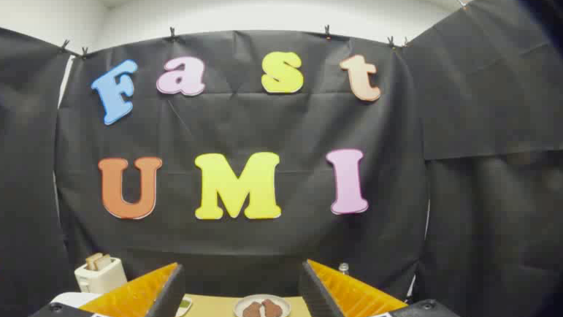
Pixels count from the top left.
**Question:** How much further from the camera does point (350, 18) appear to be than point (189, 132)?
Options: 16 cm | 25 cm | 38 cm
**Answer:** 38 cm

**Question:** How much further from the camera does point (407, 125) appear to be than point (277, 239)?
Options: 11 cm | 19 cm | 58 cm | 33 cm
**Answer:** 19 cm

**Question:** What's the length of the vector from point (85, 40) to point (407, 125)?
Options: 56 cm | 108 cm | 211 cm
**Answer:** 211 cm

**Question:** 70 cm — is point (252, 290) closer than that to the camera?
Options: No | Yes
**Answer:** No

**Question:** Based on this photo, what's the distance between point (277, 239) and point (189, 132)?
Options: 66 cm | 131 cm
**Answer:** 66 cm

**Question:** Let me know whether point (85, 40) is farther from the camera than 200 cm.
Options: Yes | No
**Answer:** No

